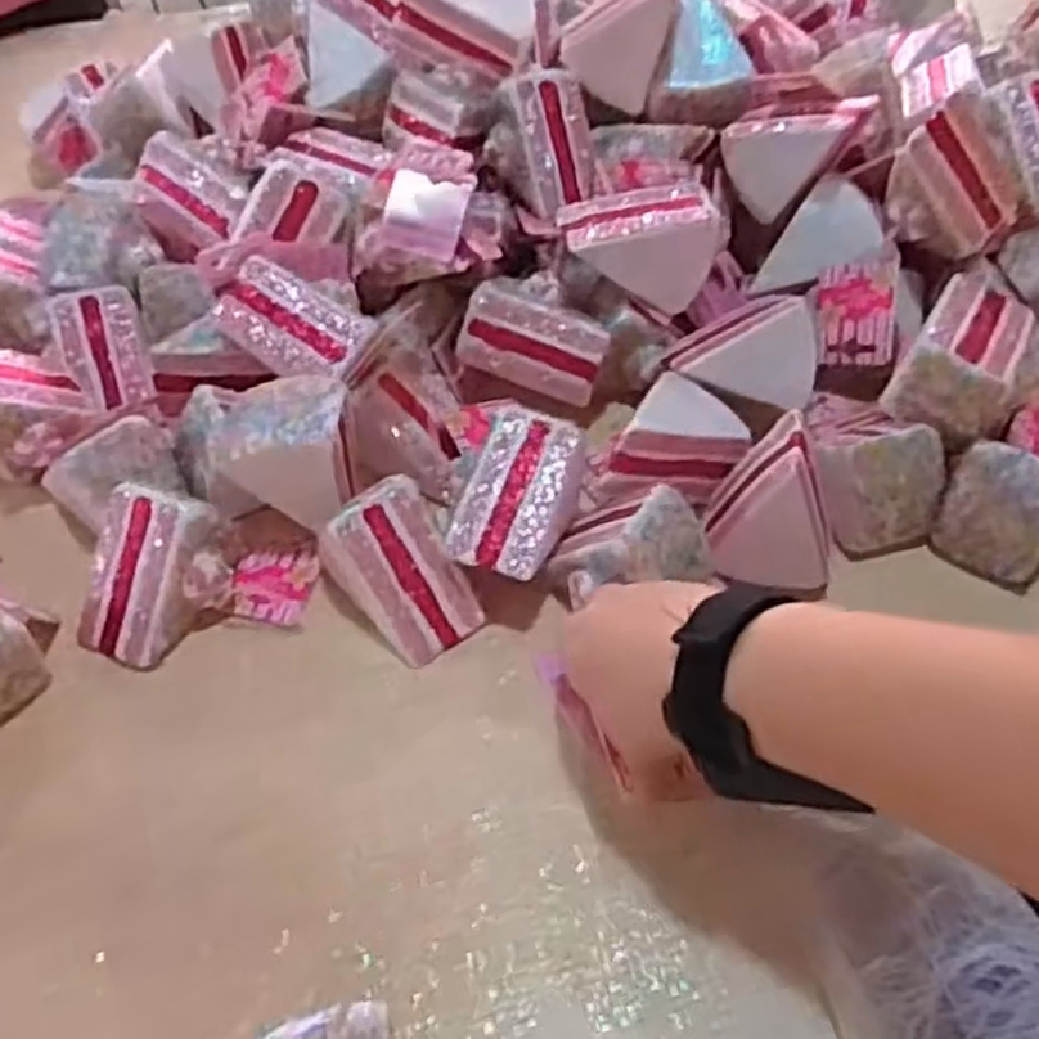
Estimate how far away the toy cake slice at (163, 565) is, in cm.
52.8
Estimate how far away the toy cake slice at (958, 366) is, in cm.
54.8
